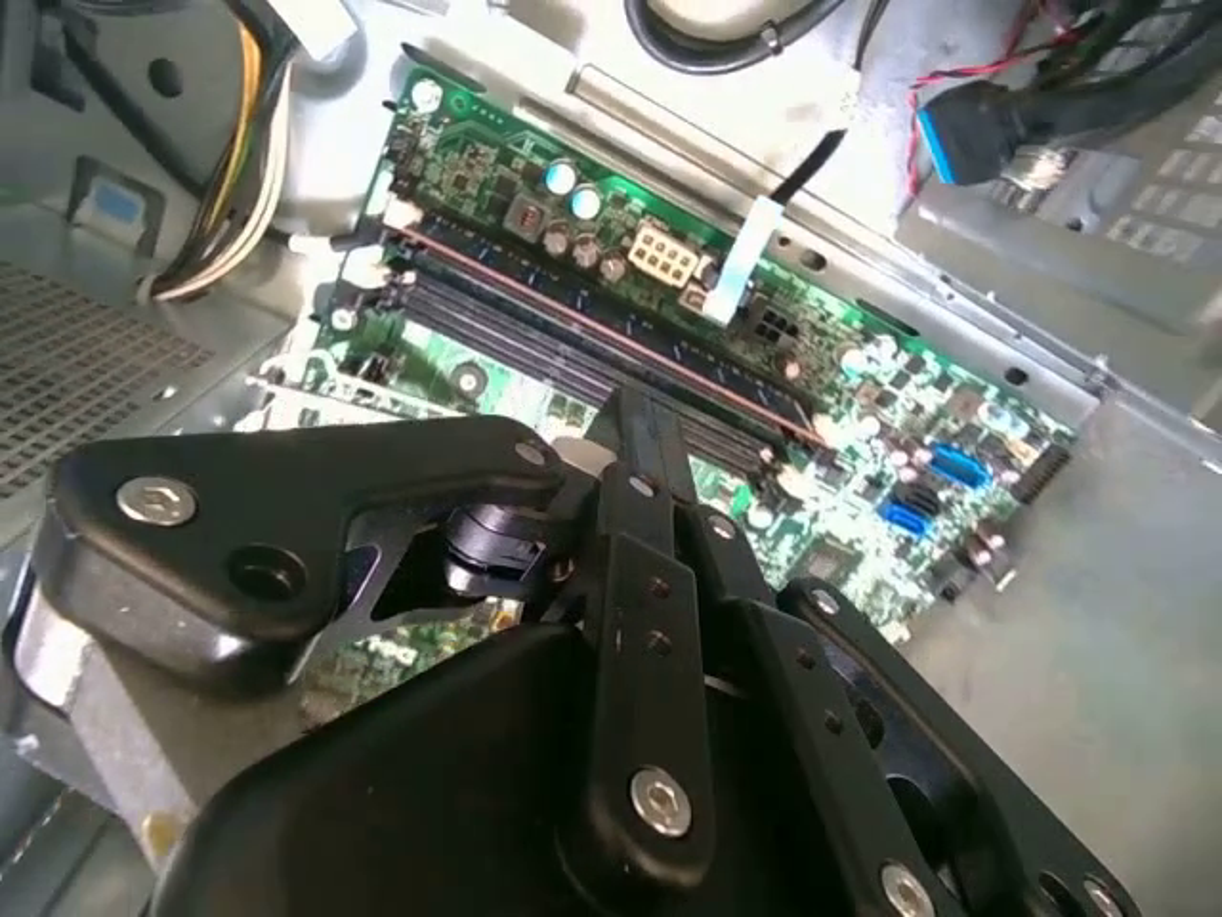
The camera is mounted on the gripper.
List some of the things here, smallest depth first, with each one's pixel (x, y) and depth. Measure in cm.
red wire: [1012, 56], 17.8 cm
blue black connector: [970, 132], 18.2 cm
black cable with label: [799, 178], 21.8 cm
yellow black wire bundle: [239, 197], 22.5 cm
green motherboard: [894, 461], 25.9 cm

